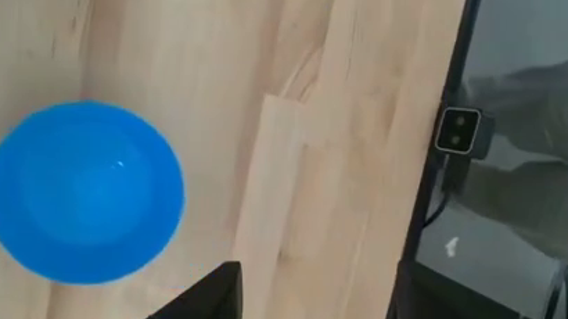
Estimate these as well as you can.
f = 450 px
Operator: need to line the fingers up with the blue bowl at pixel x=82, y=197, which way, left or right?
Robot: left
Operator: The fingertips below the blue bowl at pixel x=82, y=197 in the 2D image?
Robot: yes
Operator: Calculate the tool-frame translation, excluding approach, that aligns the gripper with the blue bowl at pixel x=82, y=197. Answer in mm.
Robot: left: 156 mm / down: 49 mm
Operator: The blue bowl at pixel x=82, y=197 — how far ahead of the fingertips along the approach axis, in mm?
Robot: about 210 mm
